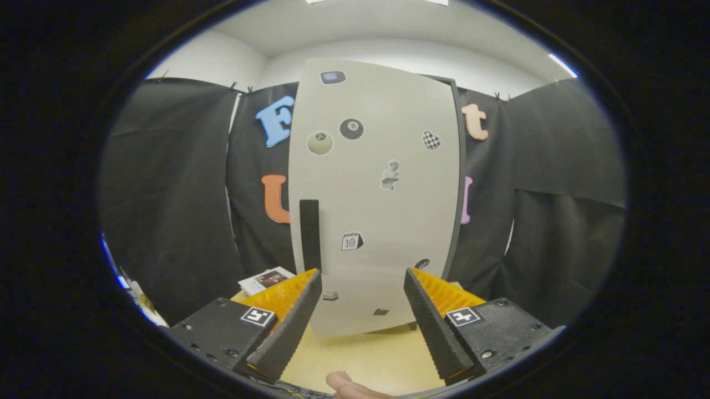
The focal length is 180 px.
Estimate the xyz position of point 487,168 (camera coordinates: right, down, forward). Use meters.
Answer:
(0.714, -0.248, 0.816)

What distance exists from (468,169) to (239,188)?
135.3 centimetres

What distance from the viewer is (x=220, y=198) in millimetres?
894

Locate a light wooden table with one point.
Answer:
[377,354]

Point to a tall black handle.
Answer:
[310, 234]

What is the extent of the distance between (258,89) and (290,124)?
51.6 centimetres

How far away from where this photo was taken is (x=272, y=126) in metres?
0.929

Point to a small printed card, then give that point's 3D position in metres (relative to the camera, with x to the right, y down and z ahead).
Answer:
(266,280), at (-0.434, 0.393, 0.697)

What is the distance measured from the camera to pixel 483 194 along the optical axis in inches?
33.28

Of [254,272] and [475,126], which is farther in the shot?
[254,272]

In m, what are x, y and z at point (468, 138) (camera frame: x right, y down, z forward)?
(0.591, -0.430, 0.800)

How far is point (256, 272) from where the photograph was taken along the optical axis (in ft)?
3.453

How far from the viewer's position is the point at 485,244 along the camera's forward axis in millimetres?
874

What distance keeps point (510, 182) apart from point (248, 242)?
66.50 inches

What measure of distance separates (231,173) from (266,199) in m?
0.348

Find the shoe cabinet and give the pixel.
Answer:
(377, 194)

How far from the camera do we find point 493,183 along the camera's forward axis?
2.691 feet

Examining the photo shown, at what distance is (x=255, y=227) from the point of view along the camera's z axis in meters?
0.997

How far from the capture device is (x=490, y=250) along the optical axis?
2.858ft

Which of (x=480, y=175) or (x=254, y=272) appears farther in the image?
(x=254, y=272)
